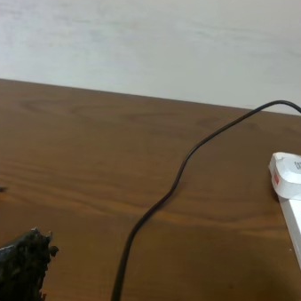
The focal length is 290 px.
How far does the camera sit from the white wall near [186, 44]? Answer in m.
Estimated at 0.554 metres.
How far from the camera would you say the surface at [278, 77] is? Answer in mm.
Approximately 554 millimetres.
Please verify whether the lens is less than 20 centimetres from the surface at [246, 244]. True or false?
False
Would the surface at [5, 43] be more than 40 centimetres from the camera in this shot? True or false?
True
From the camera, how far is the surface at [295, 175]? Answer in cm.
The camera is 31.1 centimetres from the surface at [295, 175].
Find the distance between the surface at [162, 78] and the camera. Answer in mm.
I'd estimate 600 millimetres.
